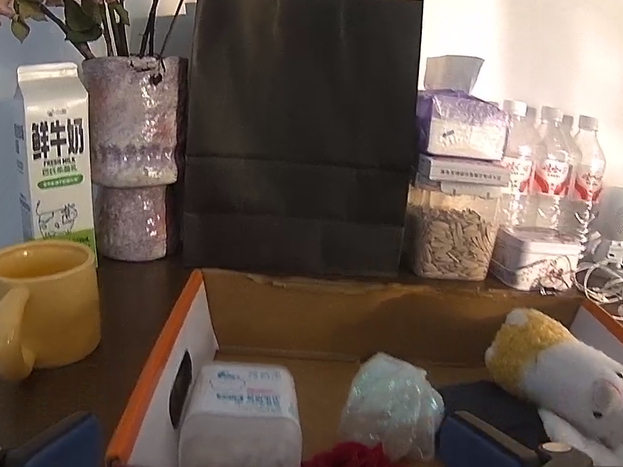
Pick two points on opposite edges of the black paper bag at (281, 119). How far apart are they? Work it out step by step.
Actual size ~ 24.8 cm
Edge pixels: (188, 115), (414, 125)
Apparent size = sqrt((414 - 188)**2 + (125 - 115)**2) = 226 px
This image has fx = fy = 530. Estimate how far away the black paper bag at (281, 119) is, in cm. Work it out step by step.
Depth = focal length * actual size / apparent size = 530 * 24.8 / 226 = 58.2 cm
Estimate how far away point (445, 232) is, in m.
0.596
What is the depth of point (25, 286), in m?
0.353
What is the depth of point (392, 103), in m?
0.545
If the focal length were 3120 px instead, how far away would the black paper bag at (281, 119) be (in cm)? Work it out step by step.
Depth = focal length * actual size / apparent size = 3120 * 24.8 / 226 = 342.4 cm
